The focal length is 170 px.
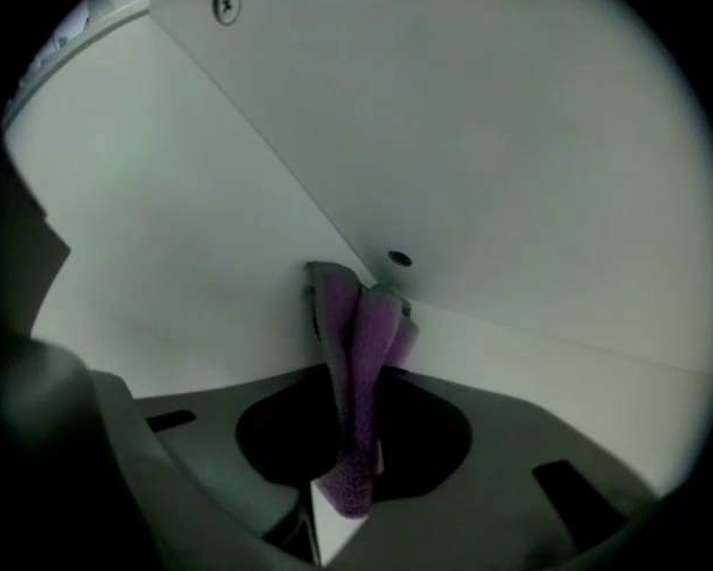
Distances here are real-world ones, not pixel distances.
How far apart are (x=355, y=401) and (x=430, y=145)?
115mm

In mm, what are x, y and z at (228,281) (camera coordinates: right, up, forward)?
(-58, 1, 69)

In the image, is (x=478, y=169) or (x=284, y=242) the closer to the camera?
(x=478, y=169)

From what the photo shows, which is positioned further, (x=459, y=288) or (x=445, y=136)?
(x=459, y=288)

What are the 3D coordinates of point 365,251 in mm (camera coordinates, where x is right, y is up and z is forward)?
(6, 23, 115)

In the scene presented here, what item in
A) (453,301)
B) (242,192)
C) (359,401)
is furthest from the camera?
(453,301)

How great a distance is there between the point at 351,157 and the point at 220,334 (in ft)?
0.316

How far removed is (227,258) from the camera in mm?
66

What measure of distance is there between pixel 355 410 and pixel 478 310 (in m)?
0.100

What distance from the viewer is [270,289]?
0.086m

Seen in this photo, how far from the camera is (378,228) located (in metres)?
0.087

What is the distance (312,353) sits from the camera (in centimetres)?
12.0

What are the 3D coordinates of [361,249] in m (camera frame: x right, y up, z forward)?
(0.003, 0.025, 0.115)

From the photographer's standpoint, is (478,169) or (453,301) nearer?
(478,169)

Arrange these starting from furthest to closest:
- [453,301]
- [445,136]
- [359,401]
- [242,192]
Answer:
1. [453,301]
2. [359,401]
3. [242,192]
4. [445,136]

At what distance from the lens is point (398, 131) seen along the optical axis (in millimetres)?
40

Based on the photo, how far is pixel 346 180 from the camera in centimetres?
6.8

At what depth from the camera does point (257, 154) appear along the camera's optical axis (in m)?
0.061

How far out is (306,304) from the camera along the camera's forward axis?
11.5 cm

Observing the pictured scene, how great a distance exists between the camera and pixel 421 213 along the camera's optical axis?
0.213 ft

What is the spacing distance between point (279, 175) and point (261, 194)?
0.043 feet

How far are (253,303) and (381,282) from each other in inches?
3.93

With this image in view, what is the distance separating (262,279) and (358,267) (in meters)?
0.071
